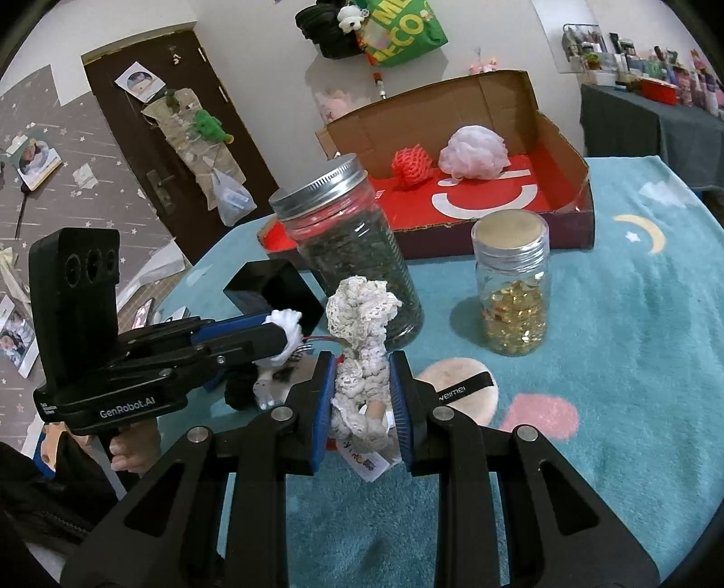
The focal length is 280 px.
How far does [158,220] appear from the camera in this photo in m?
1.038

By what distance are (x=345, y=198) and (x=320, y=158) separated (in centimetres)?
154.3

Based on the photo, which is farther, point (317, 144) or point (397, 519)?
point (317, 144)

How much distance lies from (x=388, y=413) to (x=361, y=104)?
1.421 metres

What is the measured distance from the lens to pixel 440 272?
0.234 meters

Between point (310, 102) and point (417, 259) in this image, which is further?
point (310, 102)

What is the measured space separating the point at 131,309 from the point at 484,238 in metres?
1.315

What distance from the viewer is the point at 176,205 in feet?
3.766

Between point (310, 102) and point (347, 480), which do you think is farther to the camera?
point (310, 102)

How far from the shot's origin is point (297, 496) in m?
0.131

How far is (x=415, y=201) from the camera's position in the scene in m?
0.351

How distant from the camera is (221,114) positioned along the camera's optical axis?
4.288 feet

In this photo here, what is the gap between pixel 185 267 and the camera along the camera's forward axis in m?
1.157

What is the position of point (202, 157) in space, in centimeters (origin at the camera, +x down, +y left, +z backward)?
(-70.5, 84.6, -121.2)

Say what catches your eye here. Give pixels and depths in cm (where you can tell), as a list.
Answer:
- cream crocheted toy (362, 335): 11.0 cm
- teal tablecloth (634, 362)
- round powder puff (457, 385): 13.8 cm

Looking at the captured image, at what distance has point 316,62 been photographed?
1050 mm

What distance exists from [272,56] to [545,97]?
54.17 inches

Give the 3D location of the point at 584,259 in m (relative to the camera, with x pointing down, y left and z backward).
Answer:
(-0.023, -0.180, -0.170)
